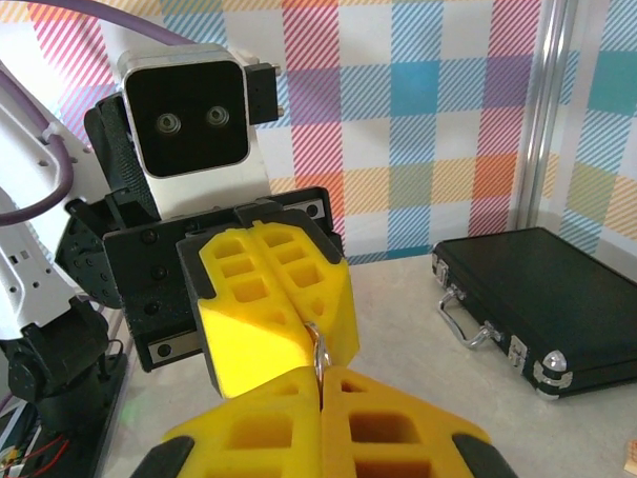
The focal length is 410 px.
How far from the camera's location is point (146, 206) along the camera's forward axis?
23.9 cm

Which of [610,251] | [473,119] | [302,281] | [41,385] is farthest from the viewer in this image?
[473,119]

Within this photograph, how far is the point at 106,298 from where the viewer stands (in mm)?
274

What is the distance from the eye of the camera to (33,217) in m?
0.27

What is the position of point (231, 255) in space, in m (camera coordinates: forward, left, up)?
(0.147, 0.031, -0.006)

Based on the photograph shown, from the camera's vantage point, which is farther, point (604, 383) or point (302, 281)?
point (604, 383)

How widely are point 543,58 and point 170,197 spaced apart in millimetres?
774

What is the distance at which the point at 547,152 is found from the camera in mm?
781

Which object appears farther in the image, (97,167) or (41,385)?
(41,385)

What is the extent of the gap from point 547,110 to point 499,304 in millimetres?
434

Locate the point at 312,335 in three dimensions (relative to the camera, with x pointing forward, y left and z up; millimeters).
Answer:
(111, 2, -26)

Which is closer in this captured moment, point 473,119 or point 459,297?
point 459,297

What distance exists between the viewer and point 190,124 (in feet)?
0.50

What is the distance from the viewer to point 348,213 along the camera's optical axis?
782 mm

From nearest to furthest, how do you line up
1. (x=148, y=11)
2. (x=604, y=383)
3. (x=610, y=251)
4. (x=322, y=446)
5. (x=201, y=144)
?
(x=322, y=446) → (x=201, y=144) → (x=604, y=383) → (x=148, y=11) → (x=610, y=251)

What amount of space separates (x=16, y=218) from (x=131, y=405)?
30.4cm

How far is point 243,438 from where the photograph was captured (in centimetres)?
7.1

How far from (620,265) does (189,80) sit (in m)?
0.74

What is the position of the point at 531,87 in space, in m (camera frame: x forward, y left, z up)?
(0.748, -0.387, 0.275)

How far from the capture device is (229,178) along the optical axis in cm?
17.4

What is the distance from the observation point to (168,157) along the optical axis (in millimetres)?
156

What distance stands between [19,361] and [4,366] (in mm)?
261

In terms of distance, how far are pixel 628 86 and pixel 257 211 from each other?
27.12 inches
